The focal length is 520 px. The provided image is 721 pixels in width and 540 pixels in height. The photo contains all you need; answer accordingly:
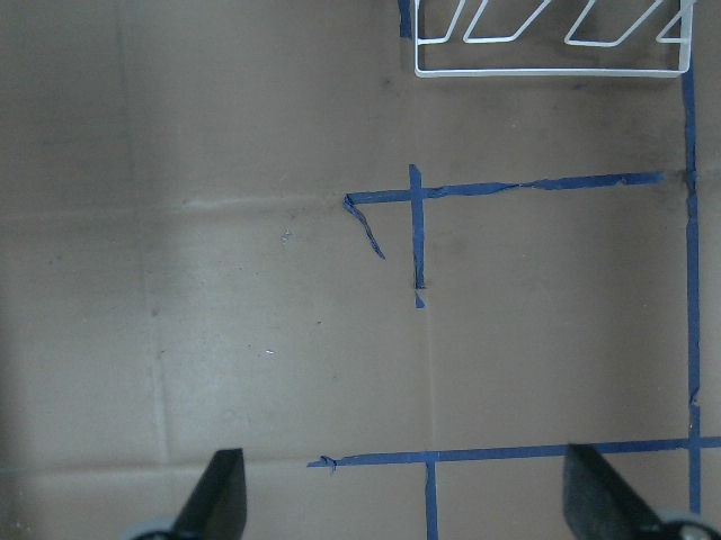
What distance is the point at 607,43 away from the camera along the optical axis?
44.2 cm

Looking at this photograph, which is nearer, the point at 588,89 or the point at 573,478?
the point at 573,478

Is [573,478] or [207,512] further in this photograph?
[573,478]

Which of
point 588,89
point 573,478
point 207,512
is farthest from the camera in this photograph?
point 588,89

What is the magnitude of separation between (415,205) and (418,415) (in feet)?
0.626

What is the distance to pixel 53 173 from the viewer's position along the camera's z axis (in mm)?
472

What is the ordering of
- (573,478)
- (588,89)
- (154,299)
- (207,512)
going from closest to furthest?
(207,512) < (573,478) < (588,89) < (154,299)

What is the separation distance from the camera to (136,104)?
1.524 ft

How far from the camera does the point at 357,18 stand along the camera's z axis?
45.2 cm

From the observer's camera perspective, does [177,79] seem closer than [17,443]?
Yes

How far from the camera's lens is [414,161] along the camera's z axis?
460 millimetres

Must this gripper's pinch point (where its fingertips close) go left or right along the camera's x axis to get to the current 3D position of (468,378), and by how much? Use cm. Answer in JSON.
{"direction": "right", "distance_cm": 8.3}

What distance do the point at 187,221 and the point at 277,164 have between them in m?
0.096

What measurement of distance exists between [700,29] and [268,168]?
0.388 metres

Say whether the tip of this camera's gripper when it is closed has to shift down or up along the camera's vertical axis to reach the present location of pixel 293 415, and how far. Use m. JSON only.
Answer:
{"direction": "down", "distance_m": 0.077}

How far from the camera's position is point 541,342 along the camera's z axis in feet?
1.536

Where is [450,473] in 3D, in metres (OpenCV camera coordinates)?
(0.080, 0.187, 0.481)

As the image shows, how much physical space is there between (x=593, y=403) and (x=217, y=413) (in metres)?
0.341

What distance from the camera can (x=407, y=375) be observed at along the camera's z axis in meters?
0.475

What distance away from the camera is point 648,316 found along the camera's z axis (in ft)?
1.519

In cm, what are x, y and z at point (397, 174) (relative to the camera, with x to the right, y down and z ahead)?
(3.0, -8.4, 46.1)

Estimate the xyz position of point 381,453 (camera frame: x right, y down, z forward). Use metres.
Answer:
(0.017, 0.169, 0.482)

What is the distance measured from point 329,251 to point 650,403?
12.55 inches

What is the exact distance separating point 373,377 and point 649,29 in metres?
0.383

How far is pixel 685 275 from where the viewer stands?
459 millimetres

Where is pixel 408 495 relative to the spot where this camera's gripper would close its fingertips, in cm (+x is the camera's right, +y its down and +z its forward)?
(3.0, 15.1, 32.4)

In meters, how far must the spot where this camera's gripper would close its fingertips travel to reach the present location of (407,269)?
0.314
